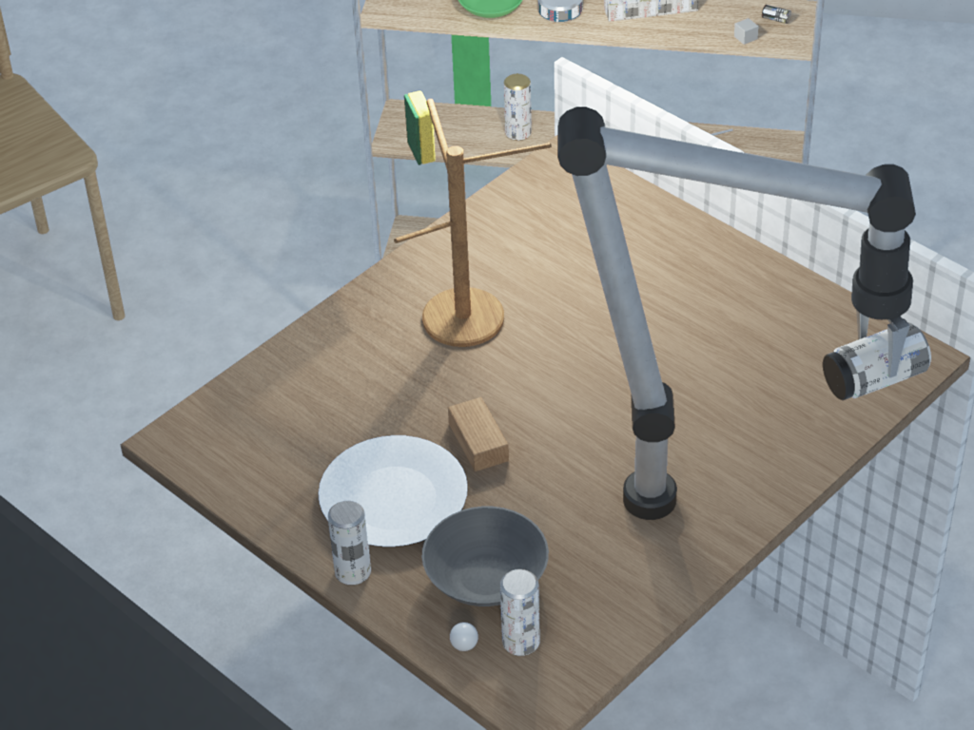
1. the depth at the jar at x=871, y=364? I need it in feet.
9.6
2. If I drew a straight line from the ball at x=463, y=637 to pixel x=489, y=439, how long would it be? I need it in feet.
1.2
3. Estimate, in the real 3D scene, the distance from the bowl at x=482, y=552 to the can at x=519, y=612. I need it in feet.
0.7
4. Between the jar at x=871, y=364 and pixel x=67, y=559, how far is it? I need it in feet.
3.7
